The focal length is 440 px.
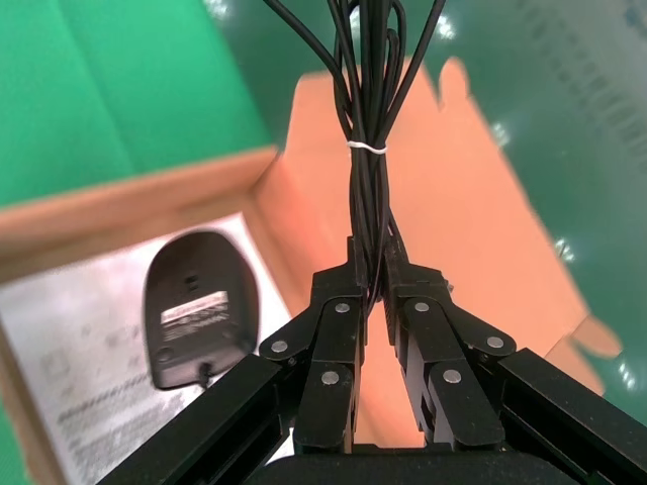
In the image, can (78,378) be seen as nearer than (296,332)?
No

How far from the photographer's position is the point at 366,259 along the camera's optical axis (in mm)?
143

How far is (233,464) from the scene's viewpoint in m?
0.083

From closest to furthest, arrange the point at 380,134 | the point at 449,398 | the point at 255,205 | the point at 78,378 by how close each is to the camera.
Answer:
the point at 449,398 → the point at 380,134 → the point at 78,378 → the point at 255,205

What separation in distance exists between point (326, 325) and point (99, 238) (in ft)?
0.752

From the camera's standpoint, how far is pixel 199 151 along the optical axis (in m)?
0.358

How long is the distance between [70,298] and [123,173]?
9.6 centimetres

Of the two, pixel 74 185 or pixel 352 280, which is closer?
pixel 352 280

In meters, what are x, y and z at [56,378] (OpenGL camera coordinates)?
(-0.147, -0.075, -0.248)

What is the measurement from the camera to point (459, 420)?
7.5cm

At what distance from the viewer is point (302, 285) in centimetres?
33.4

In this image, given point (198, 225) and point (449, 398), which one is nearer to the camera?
point (449, 398)

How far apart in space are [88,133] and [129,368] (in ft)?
0.536

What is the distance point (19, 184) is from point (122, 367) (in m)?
0.128

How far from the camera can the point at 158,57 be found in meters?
0.370

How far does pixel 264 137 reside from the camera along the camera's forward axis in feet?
1.308

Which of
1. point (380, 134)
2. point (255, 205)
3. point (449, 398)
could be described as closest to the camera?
point (449, 398)

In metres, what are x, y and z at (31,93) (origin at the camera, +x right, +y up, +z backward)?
(-0.194, 0.099, -0.302)

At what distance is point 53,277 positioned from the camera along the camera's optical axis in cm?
26.6

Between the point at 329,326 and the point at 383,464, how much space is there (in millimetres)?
47

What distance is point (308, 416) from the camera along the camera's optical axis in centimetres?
8.0

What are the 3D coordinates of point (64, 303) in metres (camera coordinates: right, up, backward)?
(-0.152, -0.036, -0.265)

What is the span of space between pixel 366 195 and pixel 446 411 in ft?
0.250
